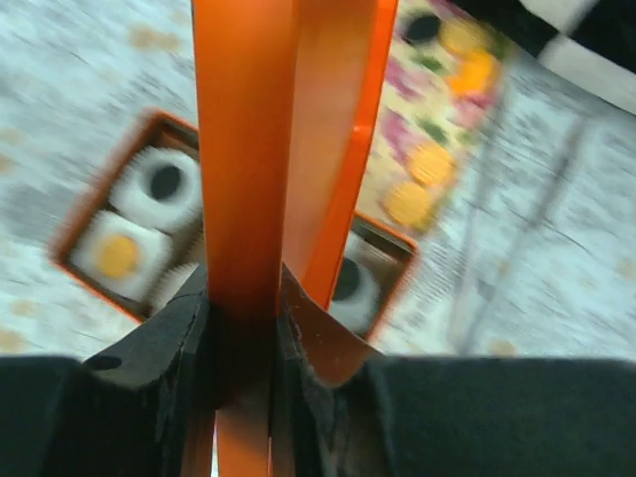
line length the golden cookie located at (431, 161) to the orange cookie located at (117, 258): 13.9 inches
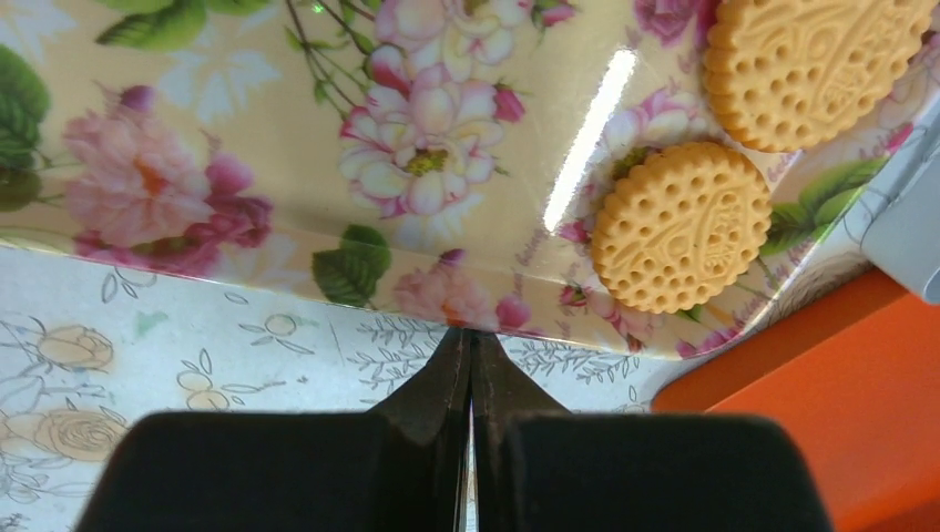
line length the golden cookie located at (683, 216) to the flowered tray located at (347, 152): 3.2 inches
